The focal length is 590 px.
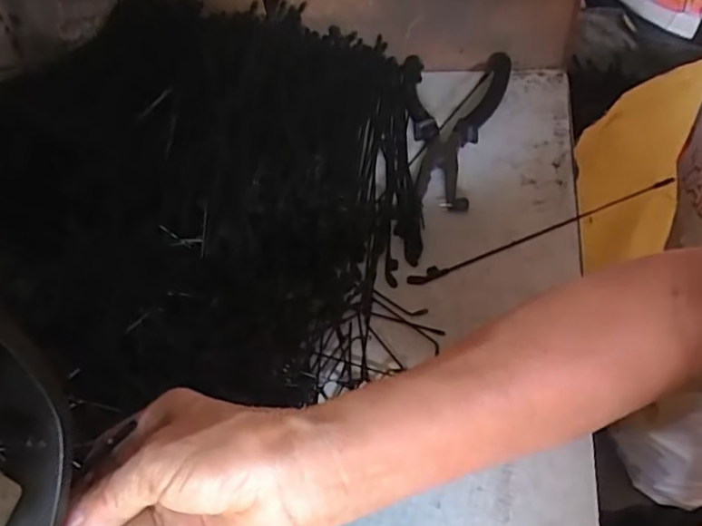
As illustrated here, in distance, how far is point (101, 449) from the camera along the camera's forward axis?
265mm

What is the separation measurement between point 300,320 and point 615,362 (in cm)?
18.9

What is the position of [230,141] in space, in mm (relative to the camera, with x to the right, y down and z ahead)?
(-86, -86, 418)

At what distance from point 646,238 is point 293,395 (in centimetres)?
42.3

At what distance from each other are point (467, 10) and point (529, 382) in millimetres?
367

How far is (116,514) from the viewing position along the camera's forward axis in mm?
236

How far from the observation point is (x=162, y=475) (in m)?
0.227

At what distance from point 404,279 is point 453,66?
25.0 cm

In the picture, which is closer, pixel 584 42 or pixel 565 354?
pixel 565 354

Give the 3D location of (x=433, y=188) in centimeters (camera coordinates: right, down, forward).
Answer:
(6.3, -5.7, 44.7)

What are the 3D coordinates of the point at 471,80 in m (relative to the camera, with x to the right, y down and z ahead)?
(0.108, -0.164, 0.525)

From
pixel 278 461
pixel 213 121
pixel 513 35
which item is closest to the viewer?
pixel 278 461

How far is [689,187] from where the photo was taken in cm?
75.6

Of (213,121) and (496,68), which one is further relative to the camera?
(496,68)

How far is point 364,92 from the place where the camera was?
50.4 cm

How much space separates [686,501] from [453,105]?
0.767 meters

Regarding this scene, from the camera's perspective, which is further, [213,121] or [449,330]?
[213,121]

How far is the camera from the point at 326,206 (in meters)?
0.415

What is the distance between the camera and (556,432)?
268 mm

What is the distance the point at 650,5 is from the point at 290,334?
721 mm

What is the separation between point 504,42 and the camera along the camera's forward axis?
0.514 meters

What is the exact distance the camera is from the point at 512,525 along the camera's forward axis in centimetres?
28.9

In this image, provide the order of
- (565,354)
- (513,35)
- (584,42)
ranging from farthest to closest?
1. (584,42)
2. (513,35)
3. (565,354)
